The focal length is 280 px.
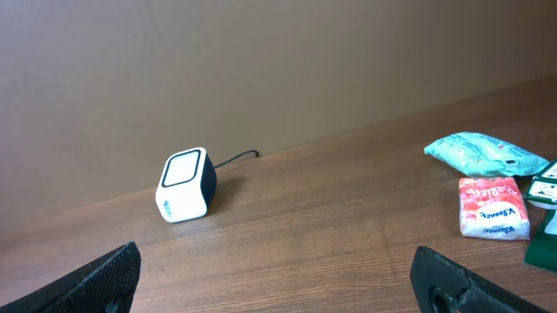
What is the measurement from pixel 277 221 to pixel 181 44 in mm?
384

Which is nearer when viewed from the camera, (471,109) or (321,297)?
(321,297)

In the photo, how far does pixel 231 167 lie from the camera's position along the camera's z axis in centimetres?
64.9

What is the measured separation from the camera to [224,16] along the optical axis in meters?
0.518

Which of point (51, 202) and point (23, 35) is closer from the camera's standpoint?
point (23, 35)

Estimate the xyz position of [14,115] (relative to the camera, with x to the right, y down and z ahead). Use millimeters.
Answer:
(-588, -91, 629)

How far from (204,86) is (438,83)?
473 millimetres

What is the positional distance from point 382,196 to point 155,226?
0.400 metres

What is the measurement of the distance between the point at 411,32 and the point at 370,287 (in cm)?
46.1

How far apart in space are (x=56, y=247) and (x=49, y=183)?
22.5cm

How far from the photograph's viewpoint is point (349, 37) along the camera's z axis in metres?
0.528

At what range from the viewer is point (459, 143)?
1.281 ft

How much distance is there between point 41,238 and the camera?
0.635m

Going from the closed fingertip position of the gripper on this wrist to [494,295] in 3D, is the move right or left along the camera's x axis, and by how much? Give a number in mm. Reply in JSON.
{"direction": "right", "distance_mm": 49}

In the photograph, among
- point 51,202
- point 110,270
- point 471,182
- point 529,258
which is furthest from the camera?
point 51,202

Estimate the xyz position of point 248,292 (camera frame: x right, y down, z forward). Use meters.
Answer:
(-0.031, 0.157, 0.321)

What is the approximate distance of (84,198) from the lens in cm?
73.0

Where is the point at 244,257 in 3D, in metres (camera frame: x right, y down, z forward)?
(-0.042, 0.136, 0.373)

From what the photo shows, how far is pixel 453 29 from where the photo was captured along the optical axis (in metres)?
0.516

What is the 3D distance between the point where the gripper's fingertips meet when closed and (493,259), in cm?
27.4

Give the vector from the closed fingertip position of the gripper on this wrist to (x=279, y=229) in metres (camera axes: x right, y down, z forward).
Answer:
(0.006, 0.070, 0.308)

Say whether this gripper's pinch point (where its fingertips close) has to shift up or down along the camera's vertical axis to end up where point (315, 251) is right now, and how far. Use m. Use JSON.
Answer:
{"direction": "down", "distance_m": 0.082}

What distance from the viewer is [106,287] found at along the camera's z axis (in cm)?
7.7

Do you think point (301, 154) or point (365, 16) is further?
point (301, 154)

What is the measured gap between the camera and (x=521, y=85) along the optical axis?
0.549 m

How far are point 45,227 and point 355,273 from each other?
756 mm

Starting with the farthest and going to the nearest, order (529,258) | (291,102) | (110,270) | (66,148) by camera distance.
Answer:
1. (66,148)
2. (291,102)
3. (529,258)
4. (110,270)
